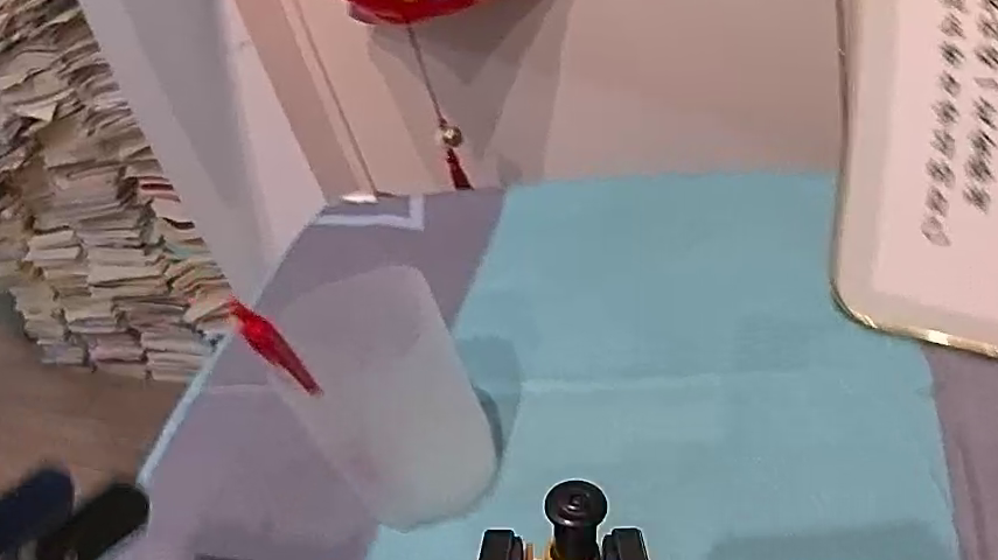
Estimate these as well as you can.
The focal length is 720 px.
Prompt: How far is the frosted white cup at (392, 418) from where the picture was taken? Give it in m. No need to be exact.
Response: Somewhere near 0.27 m.

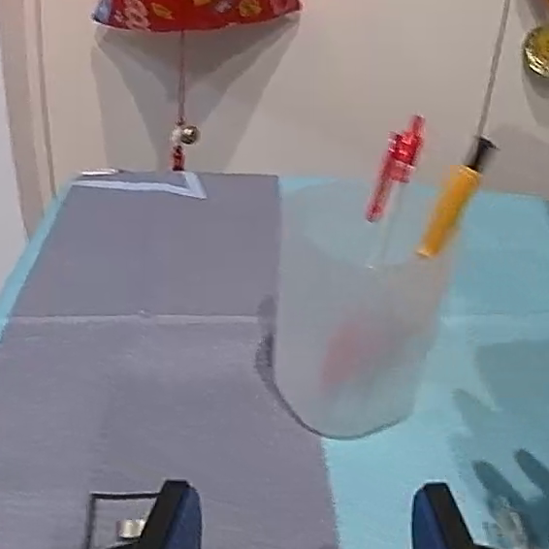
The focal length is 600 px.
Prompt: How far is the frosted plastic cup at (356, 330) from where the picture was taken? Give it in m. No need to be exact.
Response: Somewhere near 0.23 m.

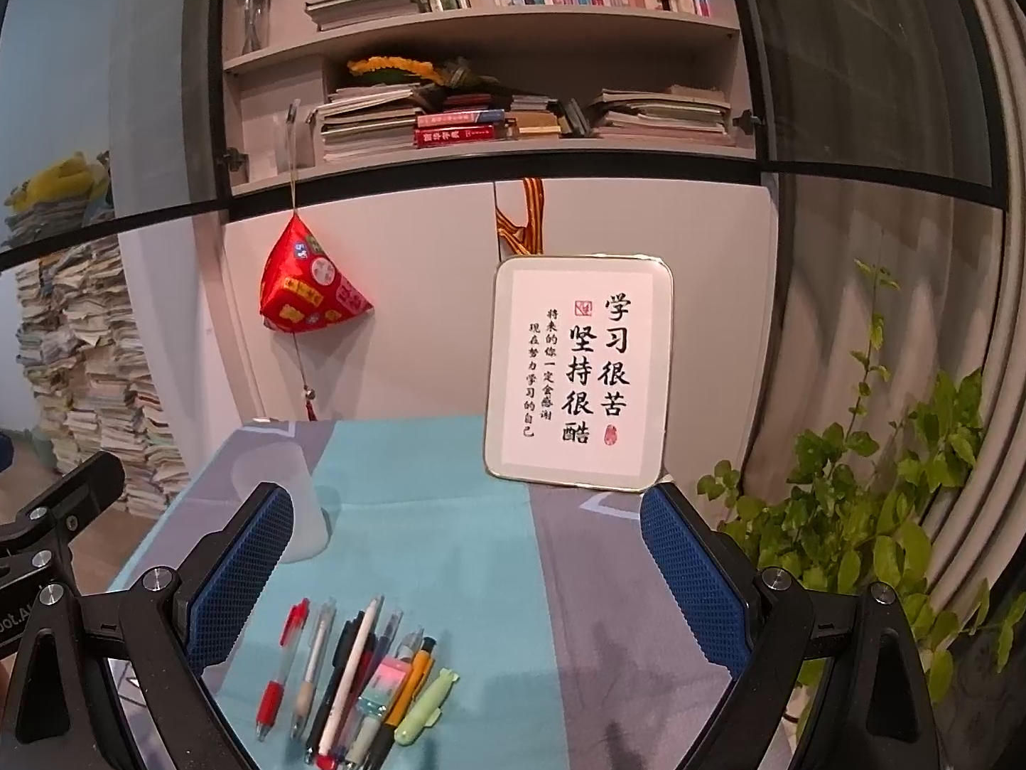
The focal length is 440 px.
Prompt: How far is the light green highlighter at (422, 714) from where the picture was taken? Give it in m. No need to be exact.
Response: Somewhere near 0.21 m.

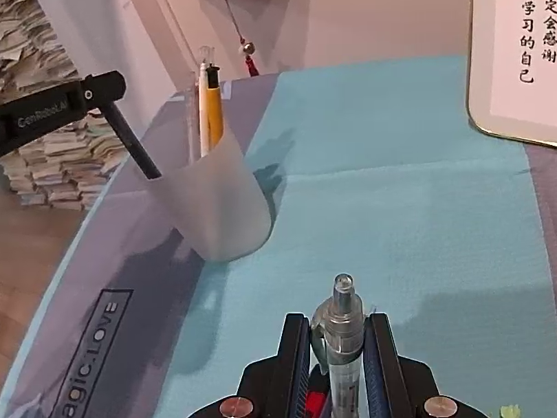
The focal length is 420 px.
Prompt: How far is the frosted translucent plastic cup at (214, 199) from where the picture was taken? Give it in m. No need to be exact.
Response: Somewhere near 0.27 m.

